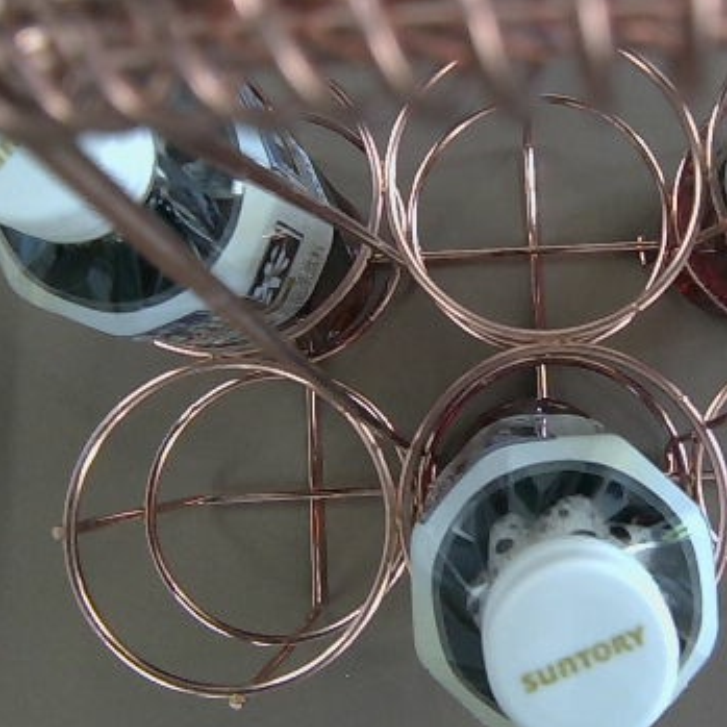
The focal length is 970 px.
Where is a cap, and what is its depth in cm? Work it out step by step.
Position in the image: (582, 648)
Endpoints: (482, 643), (678, 643)
Size in the image = 678 - 482 = 196 px
Physical size ≈ 3.0 cm
Distance from the camera = focal length * physical size / size in the image = 970 * 3.0 / 196 = 14.8 cm
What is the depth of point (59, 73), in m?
0.09
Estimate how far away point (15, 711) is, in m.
0.36
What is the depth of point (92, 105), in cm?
9.4
